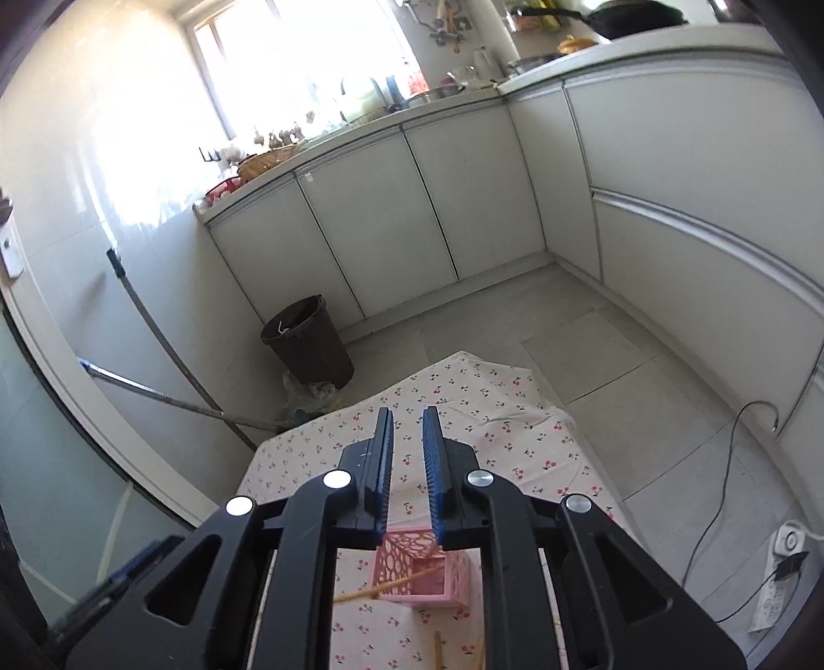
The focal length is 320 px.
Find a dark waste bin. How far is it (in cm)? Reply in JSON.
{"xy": [302, 333], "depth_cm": 96.1}
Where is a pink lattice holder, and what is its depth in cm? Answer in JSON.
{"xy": [405, 552], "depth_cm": 28.2}
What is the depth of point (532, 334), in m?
0.97
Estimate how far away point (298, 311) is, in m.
1.15
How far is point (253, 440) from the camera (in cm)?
83.6
